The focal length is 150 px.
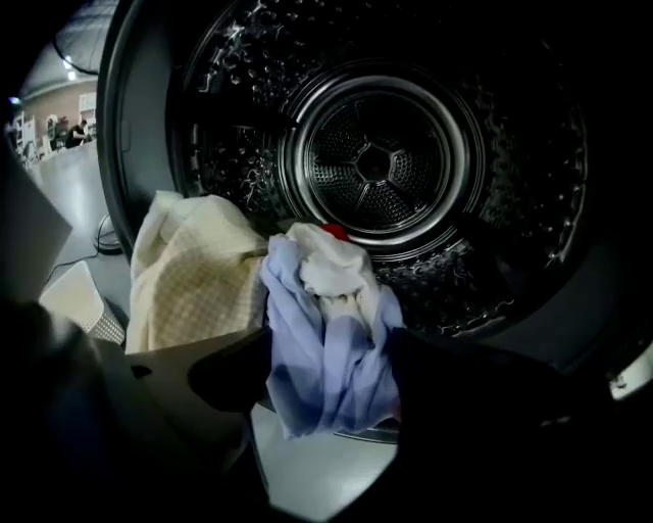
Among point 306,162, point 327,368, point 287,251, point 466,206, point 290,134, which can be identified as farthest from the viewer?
point 306,162

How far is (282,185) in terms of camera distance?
432 mm

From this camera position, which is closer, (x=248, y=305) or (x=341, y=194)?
(x=248, y=305)

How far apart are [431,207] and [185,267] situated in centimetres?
50.6

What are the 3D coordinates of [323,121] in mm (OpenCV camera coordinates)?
(-13, -382, 353)

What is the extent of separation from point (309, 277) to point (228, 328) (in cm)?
7.7

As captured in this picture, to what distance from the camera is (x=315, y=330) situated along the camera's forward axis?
87 millimetres

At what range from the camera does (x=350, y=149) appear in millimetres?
390

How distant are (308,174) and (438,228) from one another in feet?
1.34

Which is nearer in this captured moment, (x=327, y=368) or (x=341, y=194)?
(x=327, y=368)

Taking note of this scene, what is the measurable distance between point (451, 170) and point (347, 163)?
28.9 cm

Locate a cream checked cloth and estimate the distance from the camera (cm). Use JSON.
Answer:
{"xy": [195, 277], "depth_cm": 9.3}

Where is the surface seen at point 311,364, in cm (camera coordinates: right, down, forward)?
(-1.0, 6.2, 7.8)

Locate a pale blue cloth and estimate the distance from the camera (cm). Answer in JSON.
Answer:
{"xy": [307, 318], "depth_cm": 9.0}

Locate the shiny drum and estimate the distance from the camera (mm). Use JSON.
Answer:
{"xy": [378, 158], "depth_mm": 381}

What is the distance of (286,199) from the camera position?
0.46m

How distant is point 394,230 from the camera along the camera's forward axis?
44.5cm

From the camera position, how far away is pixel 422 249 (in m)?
0.40

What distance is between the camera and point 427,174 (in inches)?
13.83

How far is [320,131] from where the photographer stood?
0.37m
